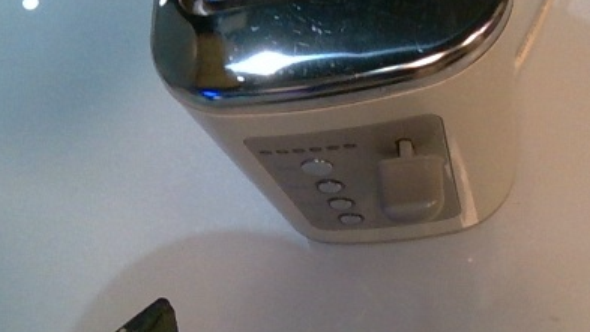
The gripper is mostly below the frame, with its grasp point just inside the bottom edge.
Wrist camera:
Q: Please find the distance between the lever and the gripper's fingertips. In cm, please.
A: The separation between the fingertips and the lever measures 15.6cm.
